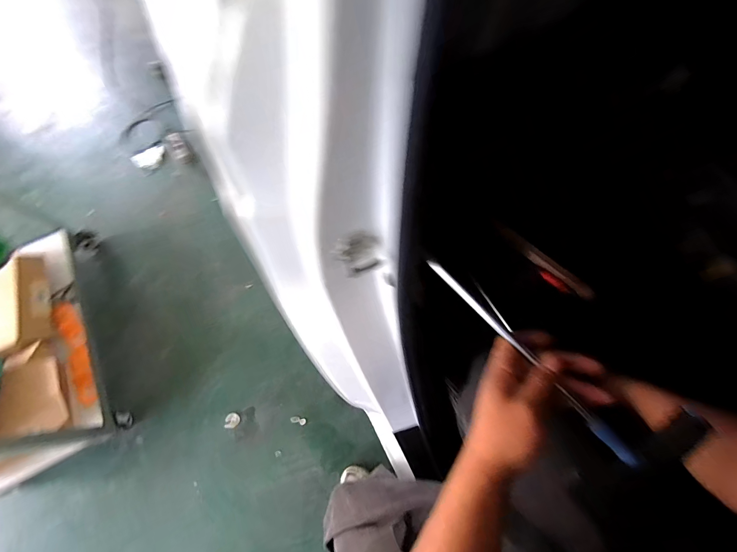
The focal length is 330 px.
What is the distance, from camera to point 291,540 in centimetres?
106.3

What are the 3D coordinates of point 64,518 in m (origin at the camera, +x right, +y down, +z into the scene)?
(-1.050, 0.840, 1.126)

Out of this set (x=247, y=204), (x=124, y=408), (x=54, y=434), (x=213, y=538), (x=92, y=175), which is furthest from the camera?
(x=92, y=175)

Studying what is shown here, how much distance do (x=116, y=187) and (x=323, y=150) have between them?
6.518ft

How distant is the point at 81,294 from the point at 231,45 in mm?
1688

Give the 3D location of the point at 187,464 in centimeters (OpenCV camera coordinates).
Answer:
(-65.1, 68.0, 117.2)

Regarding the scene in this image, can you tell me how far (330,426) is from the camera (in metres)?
1.165

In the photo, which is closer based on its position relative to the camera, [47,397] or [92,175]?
[47,397]

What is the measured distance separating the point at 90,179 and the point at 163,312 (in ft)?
2.721

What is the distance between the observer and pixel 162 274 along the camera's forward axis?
1.462 metres

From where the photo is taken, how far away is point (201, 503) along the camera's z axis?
113.2 centimetres

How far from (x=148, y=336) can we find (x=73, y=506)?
0.613 meters

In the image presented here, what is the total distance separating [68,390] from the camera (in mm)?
1120

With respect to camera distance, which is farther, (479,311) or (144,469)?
(144,469)

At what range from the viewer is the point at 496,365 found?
344 millimetres

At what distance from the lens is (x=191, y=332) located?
4.528 feet

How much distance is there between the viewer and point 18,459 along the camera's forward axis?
3.526 ft

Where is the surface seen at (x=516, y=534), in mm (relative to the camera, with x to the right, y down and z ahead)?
(194, 340, 429)

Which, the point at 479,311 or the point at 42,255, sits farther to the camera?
the point at 42,255

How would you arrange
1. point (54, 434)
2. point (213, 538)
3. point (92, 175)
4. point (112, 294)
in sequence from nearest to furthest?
point (54, 434), point (213, 538), point (112, 294), point (92, 175)

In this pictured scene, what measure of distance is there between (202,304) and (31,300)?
0.550 metres

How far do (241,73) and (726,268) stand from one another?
0.754 m

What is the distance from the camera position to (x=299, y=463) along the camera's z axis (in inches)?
45.09
